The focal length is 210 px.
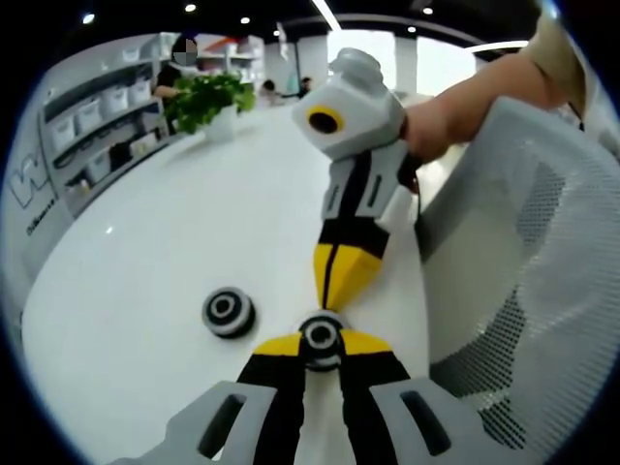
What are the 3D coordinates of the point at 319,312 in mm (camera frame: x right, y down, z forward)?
(2, 52, 138)

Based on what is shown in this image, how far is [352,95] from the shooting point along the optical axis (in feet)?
0.362

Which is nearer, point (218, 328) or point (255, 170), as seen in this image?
point (218, 328)

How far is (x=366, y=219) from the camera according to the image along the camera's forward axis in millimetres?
133

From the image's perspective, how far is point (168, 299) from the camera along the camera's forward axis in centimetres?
16.7

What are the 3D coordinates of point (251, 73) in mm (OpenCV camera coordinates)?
(-1263, -3181, 2881)

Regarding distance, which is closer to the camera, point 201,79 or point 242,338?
point 242,338

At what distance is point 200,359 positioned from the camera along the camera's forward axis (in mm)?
125

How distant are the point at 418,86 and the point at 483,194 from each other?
17.514 feet

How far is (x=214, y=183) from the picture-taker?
0.358m

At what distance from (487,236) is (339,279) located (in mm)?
156

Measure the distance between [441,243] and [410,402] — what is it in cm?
20.0

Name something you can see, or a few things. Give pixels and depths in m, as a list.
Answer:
- wheel (320, 339): 0.124 m

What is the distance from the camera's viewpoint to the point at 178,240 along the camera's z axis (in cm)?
23.8

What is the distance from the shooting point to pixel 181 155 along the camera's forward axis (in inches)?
24.08

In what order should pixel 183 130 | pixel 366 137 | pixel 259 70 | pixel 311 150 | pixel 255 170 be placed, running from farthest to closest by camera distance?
1. pixel 259 70
2. pixel 183 130
3. pixel 311 150
4. pixel 255 170
5. pixel 366 137

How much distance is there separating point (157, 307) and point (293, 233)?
17.6cm

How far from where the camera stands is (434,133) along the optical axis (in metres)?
0.154
